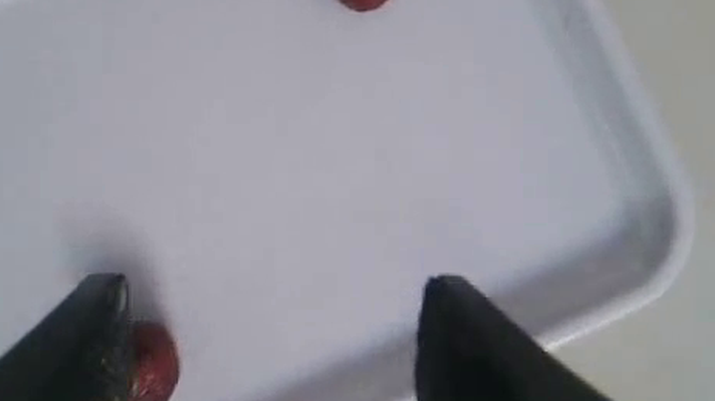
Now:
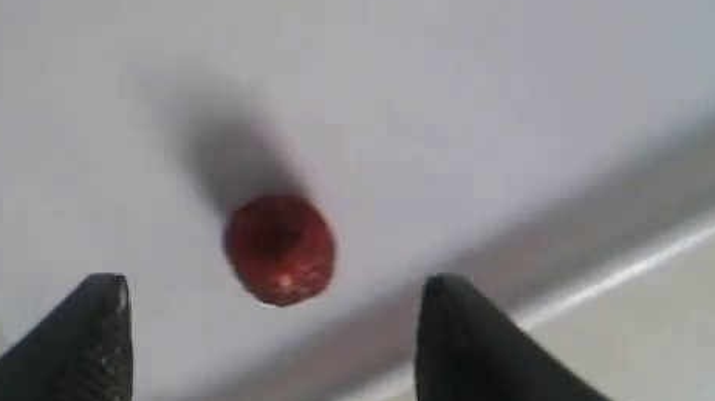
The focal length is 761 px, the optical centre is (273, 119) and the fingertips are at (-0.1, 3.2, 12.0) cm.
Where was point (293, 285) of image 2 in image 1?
[140, 392]
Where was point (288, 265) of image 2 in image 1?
[140, 375]
